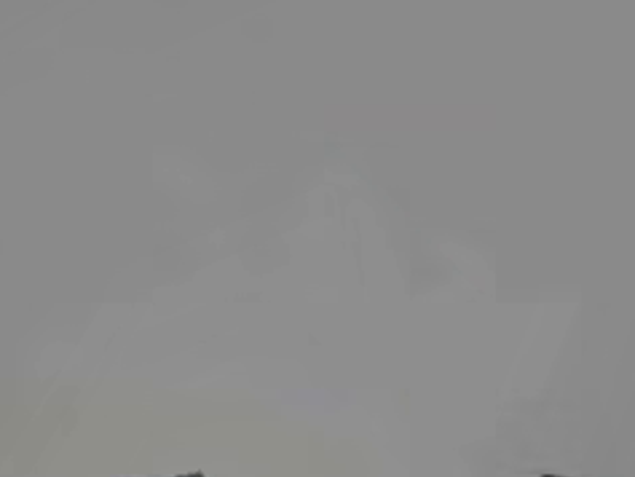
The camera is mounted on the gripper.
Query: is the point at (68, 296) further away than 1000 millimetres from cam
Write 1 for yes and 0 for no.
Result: 0
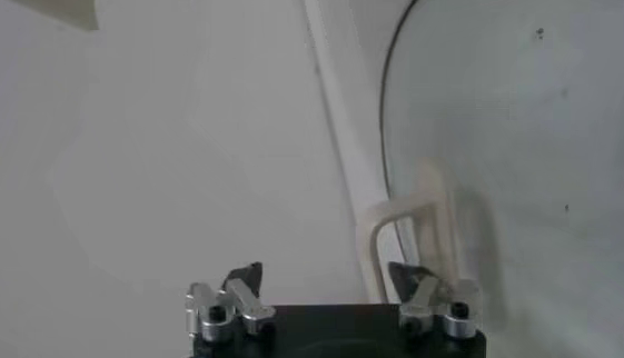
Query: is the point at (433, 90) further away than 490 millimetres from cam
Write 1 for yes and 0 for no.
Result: 0
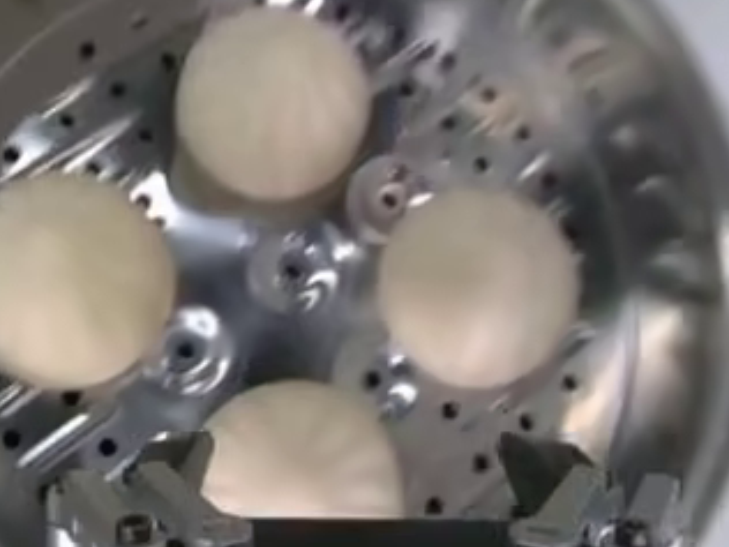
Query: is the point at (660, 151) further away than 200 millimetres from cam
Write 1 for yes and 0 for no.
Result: 1
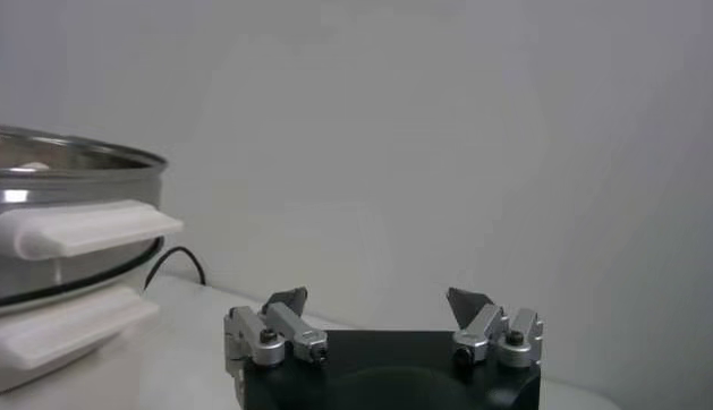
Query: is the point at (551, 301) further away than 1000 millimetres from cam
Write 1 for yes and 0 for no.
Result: 0
